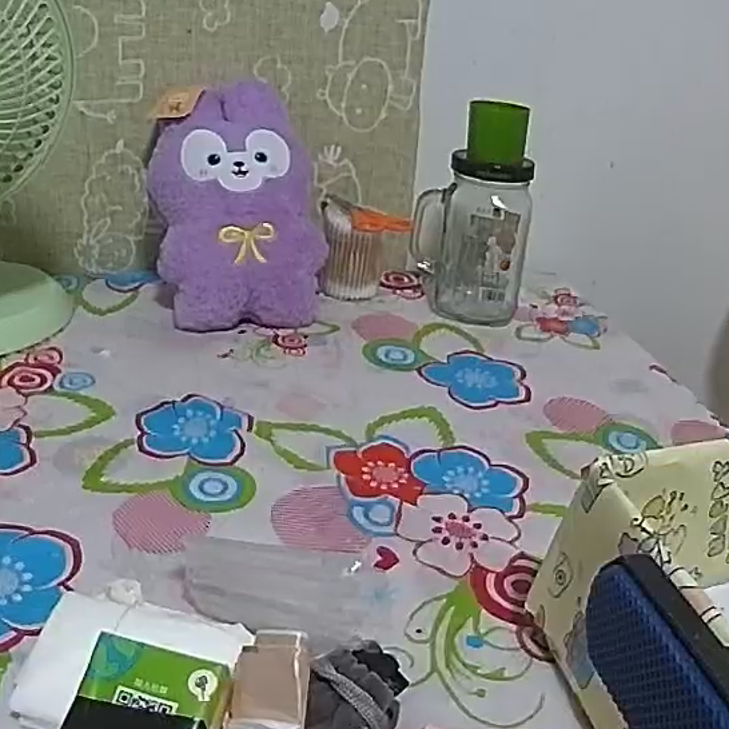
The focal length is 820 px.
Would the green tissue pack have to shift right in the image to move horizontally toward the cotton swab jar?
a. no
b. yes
b
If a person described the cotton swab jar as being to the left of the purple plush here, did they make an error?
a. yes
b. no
a
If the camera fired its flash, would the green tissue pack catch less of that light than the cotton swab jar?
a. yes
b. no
b
